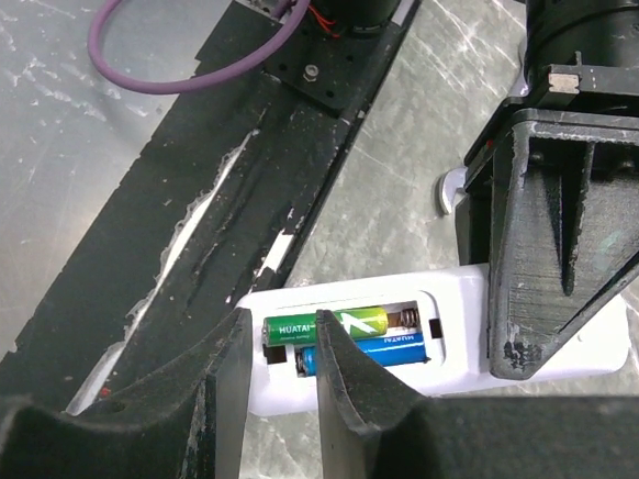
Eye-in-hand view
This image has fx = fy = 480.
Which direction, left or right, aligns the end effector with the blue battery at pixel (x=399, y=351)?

Right.

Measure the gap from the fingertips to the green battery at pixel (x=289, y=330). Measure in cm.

1.3 centimetres.

